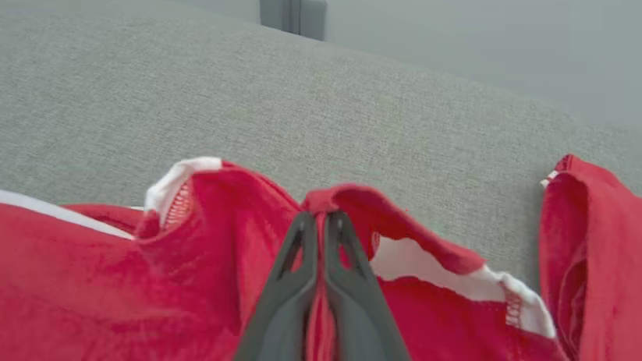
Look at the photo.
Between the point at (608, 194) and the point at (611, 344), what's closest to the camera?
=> The closer one is the point at (611, 344).
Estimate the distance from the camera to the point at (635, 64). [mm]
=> The depth is 527 mm.
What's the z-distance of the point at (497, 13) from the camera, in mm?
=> Its depth is about 532 mm.
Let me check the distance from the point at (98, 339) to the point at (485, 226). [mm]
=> Approximately 219 mm.
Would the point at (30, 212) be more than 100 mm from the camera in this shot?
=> yes
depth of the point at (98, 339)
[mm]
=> About 153 mm.
